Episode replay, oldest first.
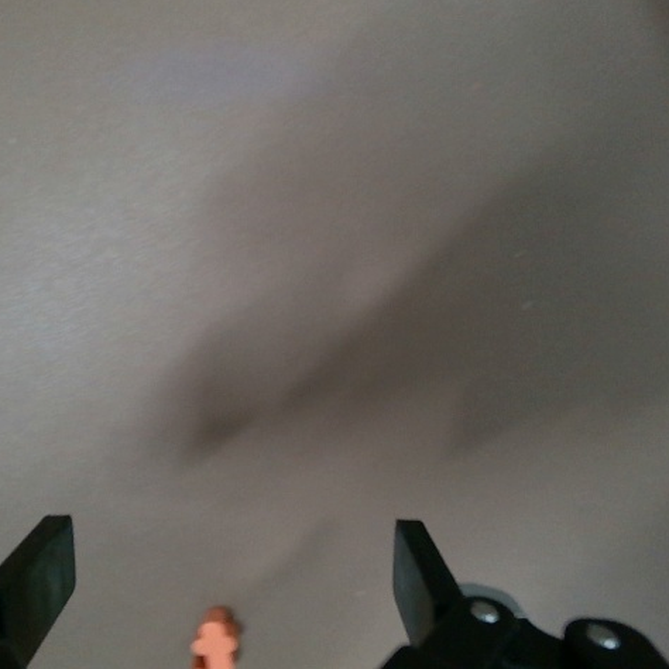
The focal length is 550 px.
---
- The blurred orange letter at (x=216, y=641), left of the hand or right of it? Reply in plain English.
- left
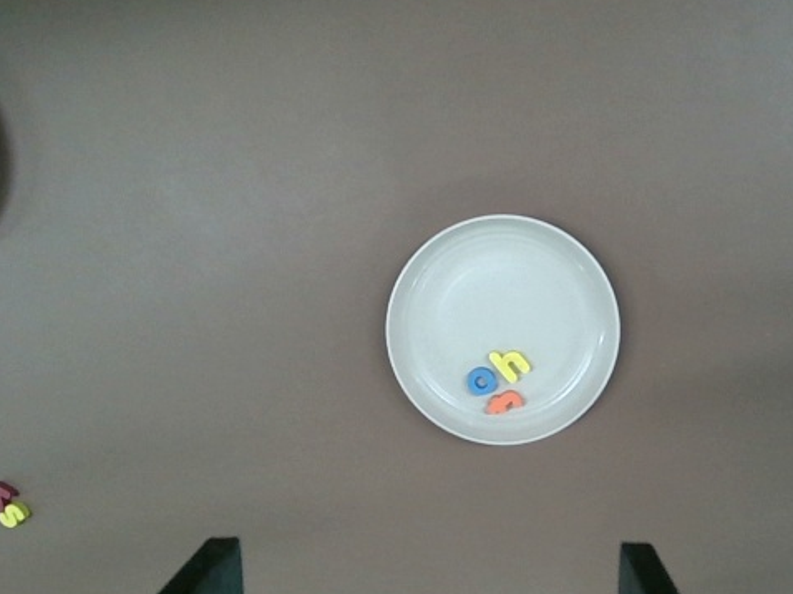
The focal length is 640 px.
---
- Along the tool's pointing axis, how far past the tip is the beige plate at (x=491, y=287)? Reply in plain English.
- I'd say 40.2 centimetres.
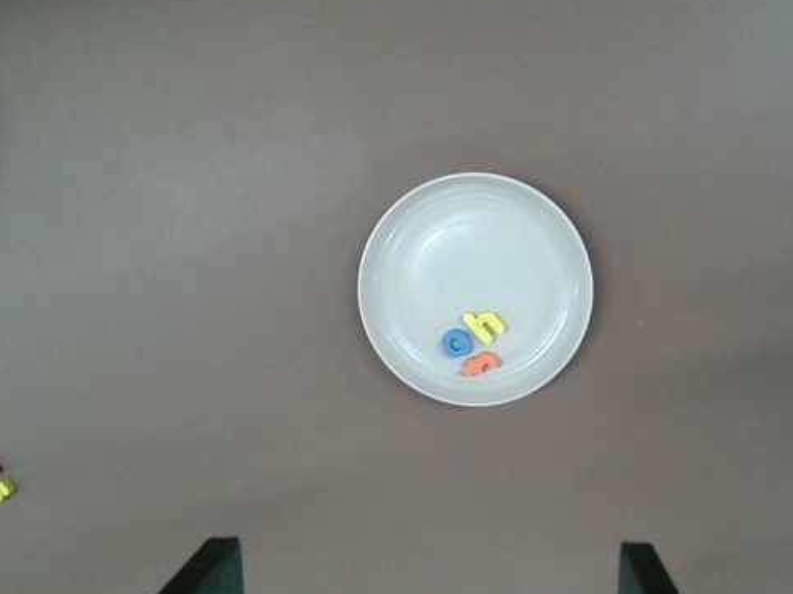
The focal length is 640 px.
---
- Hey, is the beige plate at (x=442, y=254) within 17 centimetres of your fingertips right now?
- no
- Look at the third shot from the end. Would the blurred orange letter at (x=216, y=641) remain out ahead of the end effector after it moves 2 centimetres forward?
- yes
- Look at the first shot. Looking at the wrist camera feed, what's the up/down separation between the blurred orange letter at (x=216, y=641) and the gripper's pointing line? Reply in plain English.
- That's 6.4 centimetres down, gripper frame.
